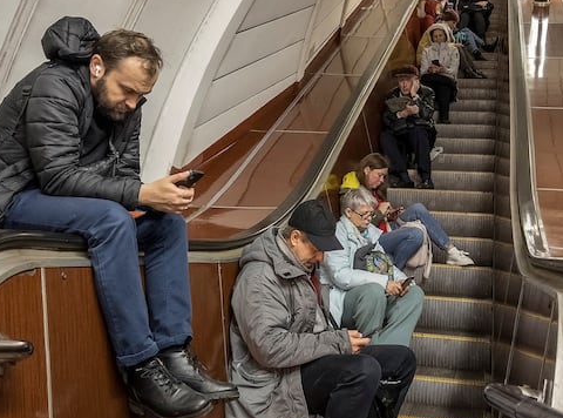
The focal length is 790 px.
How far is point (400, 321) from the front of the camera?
395cm

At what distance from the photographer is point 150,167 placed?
289 inches

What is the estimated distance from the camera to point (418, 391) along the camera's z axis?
431cm

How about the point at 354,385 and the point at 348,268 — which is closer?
the point at 354,385

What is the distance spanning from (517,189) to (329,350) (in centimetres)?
147

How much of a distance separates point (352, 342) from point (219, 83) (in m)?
4.99

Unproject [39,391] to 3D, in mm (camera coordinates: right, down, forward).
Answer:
(-667, 502, 2248)

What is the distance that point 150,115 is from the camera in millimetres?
7216

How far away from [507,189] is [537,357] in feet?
8.83

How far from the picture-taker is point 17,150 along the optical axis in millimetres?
2486

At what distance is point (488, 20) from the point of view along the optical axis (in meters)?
10.9

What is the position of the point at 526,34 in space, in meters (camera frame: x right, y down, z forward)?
(2.72, -1.94, 8.61)

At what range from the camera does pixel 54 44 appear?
97.2 inches

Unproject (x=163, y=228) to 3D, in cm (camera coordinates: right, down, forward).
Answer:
(-40, 7, 275)

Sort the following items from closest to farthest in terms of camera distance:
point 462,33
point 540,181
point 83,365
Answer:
point 83,365 < point 540,181 < point 462,33

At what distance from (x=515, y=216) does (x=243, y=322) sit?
4.96ft

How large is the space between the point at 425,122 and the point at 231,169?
171 cm

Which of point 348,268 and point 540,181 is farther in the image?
point 540,181

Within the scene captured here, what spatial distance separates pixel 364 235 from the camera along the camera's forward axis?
15.2ft

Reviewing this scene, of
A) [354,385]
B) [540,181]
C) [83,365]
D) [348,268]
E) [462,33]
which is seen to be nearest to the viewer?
[83,365]

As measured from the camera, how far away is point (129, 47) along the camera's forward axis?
248cm

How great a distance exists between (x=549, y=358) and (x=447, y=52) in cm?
620

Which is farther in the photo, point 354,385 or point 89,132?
point 354,385
